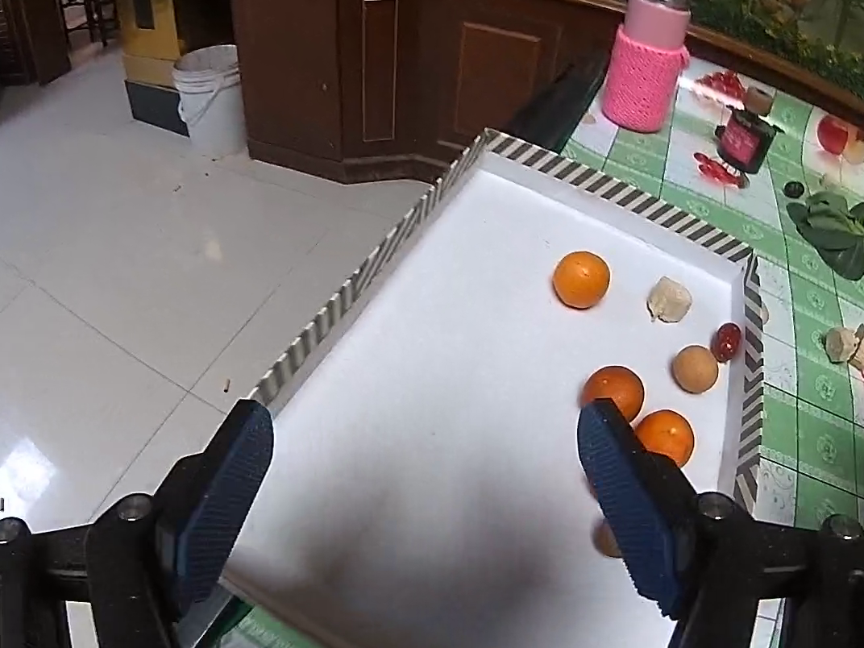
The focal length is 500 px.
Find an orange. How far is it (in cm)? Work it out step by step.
Location: (579, 278)
Opposite edges: (570, 306), (591, 253)
Apparent size = sqrt((591 - 570)**2 + (306 - 253)**2) = 57 px
True size ~ 3.3 cm
Distance from the camera = focal length * true size / apparent size = 500 * 3.3 / 57 = 28.9 cm
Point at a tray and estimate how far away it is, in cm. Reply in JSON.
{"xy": [423, 518], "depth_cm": 19.5}
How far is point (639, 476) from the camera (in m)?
0.082
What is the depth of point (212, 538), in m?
0.076
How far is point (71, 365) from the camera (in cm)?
107.1
